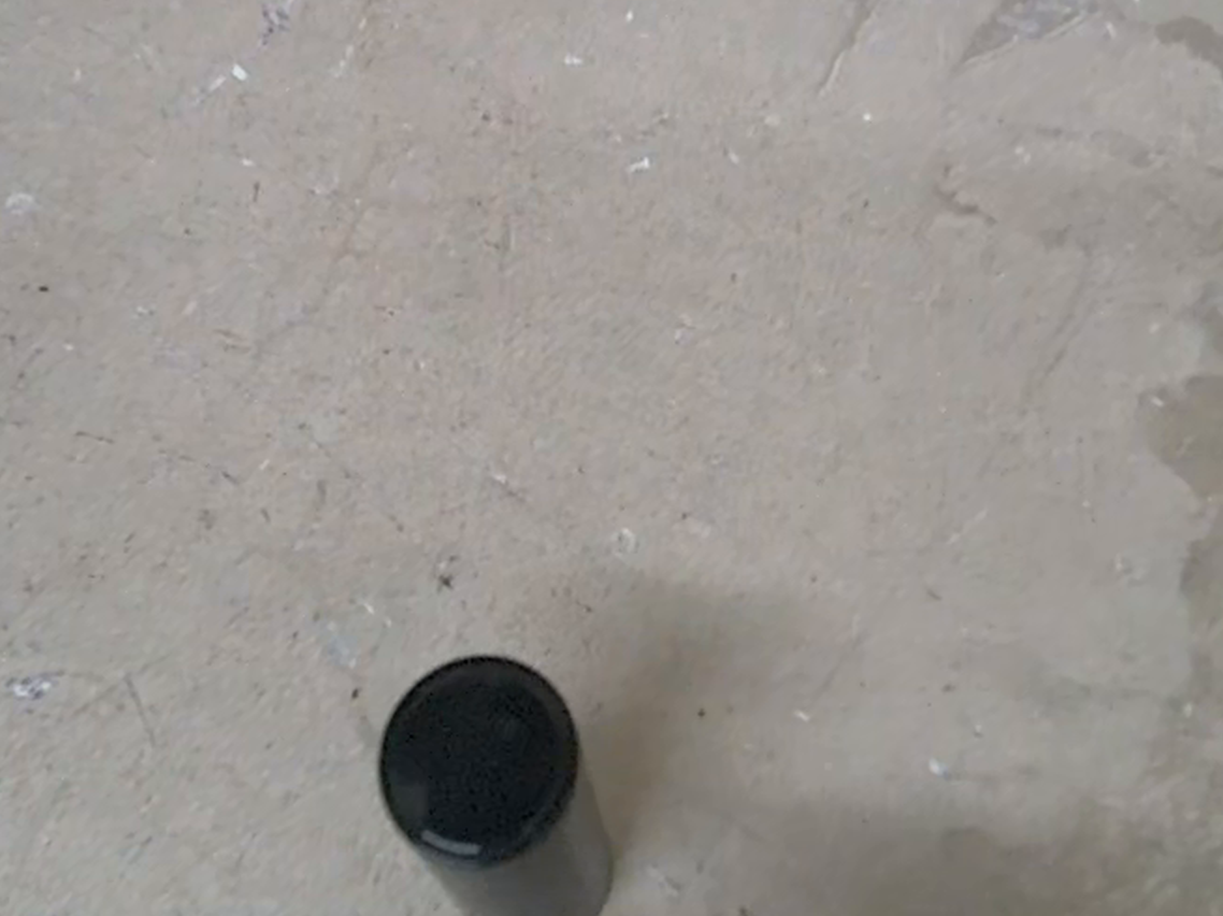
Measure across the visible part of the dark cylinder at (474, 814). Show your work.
Actual span ~ 1.8 cm
Opposite edges: (404, 835), (583, 782)
Span in the image = sqrt((583 - 404)**2 + (835 - 782)**2) = 187 px
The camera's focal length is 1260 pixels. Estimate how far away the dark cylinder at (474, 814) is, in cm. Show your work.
Depth = focal length * actual span / span in the image = 1260 * 1.8 / 187 = 12.1 cm
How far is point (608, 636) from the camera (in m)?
0.18
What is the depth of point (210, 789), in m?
0.17
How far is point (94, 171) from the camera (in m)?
0.23
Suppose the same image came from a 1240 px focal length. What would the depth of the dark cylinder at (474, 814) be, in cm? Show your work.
Depth = focal length * actual span / span in the image = 1240 * 1.8 / 187 = 11.9 cm
